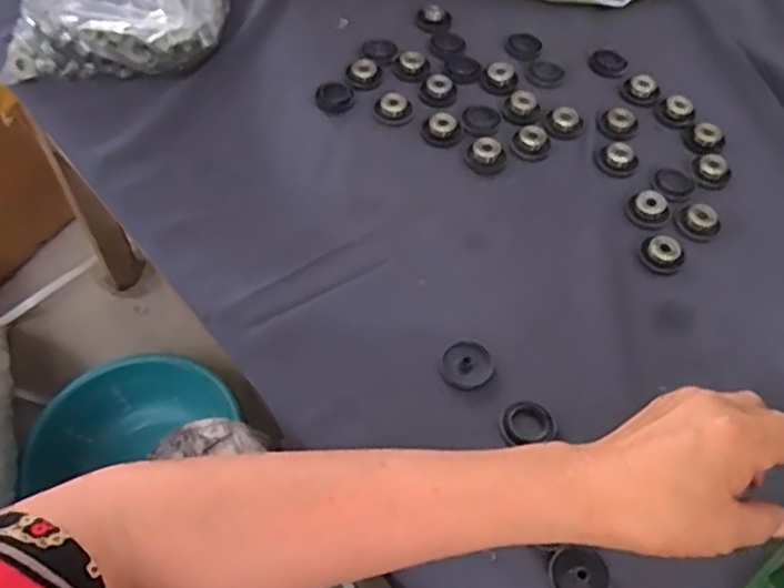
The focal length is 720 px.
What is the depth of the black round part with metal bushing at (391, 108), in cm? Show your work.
Edge pixels: (374, 108), (412, 108)
Real size ≈ 3.2 cm
Size in pixels = 412 − 374 = 38 px
Distance from the camera = focal length × real size ÷ size in pixels = 720 × 3.2 ÷ 38 = 60.6 cm
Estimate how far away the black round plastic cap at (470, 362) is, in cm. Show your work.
Edge pixels: (438, 365), (495, 365)
Real size ≈ 3.7 cm
Size in pixels = 495 − 438 = 57 px
Distance from the camera = focal length × real size ÷ size in pixels = 720 × 3.7 ÷ 57 = 46.7 cm
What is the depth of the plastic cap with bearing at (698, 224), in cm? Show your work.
Edge pixels: (676, 221), (720, 221)
Real size ≈ 3.3 cm
Size in pixels = 720 − 676 = 44 px
Distance from the camera = focal length × real size ÷ size in pixels = 720 × 3.3 ÷ 44 = 54.0 cm
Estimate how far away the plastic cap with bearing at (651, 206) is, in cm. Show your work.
Edge pixels: (627, 208), (669, 208)
Real size ≈ 3.1 cm
Size in pixels = 669 − 627 = 42 px
Distance from the camera = focal length × real size ÷ size in pixels = 720 × 3.1 ÷ 42 = 53.1 cm
